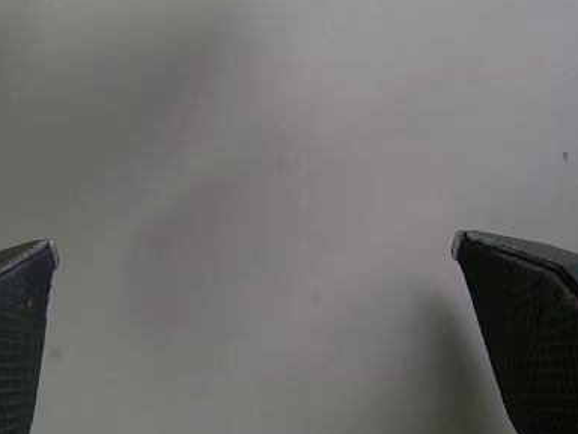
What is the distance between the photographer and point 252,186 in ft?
0.428

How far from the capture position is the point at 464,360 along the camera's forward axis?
0.346ft

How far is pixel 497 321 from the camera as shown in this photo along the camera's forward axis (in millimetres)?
93

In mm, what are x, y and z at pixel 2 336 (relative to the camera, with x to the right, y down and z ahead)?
(-36, 15, 71)

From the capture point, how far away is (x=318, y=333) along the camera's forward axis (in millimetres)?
112

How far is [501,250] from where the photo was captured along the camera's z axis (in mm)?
90

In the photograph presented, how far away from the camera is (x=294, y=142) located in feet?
0.442

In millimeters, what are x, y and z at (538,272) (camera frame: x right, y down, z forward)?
(31, 7, 81)

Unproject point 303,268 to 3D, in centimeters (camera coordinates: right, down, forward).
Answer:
(0.2, 1.0, 11.9)

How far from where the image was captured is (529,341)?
84 mm

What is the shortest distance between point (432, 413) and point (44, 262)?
0.068m

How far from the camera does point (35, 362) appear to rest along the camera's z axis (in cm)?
8.2

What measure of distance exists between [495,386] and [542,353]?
0.024 meters

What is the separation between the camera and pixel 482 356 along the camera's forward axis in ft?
0.346
